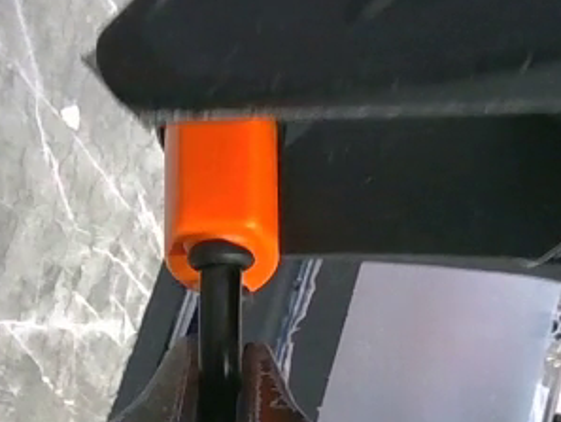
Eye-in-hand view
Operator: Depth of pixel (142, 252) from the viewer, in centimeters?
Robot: 33.6 centimeters.
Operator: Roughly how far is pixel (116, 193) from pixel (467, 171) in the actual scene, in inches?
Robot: 7.9 inches.
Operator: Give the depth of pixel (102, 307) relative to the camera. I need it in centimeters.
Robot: 32.0 centimeters.
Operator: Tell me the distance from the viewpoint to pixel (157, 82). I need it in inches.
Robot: 3.6 inches.
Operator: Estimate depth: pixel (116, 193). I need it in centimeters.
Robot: 32.2 centimeters.
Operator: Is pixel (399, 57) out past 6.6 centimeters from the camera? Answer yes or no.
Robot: Yes.
